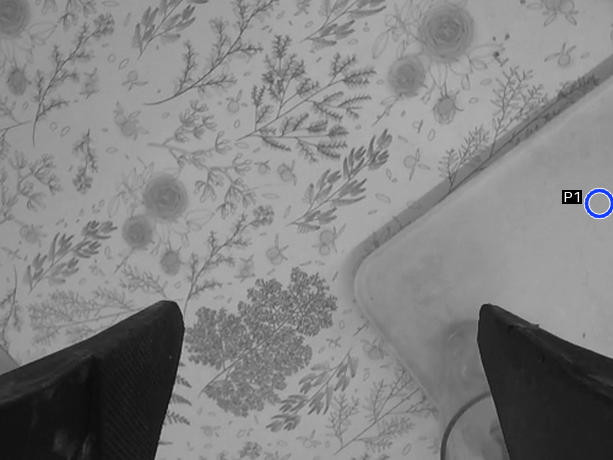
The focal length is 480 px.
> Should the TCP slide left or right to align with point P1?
right
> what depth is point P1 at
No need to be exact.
361 mm
